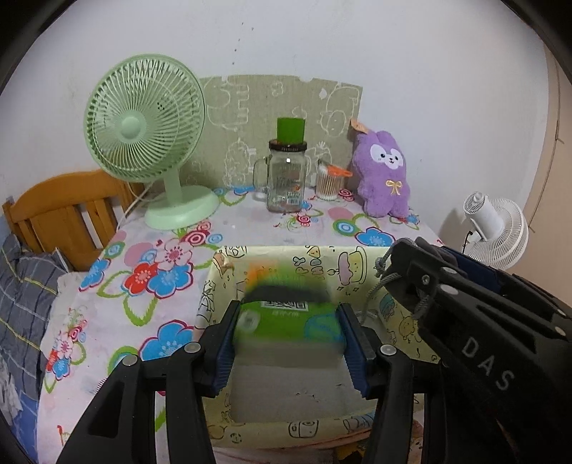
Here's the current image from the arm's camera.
Find the distance between the surface at [302, 346] and the camera. Use a full sentence. -> The range from the camera to the surface at [302, 346] is 8.8cm.
Let me know the depth of the surface at [395, 395]. Use a full sentence. -> The camera's distance to the surface at [395, 395] comes out to 4.8cm.
How far away from the viewer does the yellow cartoon-print box at [411, 332] sit? Use a full sentence. -> Judging by eye, the yellow cartoon-print box at [411, 332] is 18.2cm from the camera.
Tell me how far into the scene the floral tablecloth at [118, 286] sits, measured from the camera. Use a full sentence. -> The range from the camera to the floral tablecloth at [118, 286] is 26.2cm.
What's the range from the camera to the surface at [358, 78]? Use a full sentence. -> Looking through the camera, the surface at [358, 78] is about 38.5cm away.
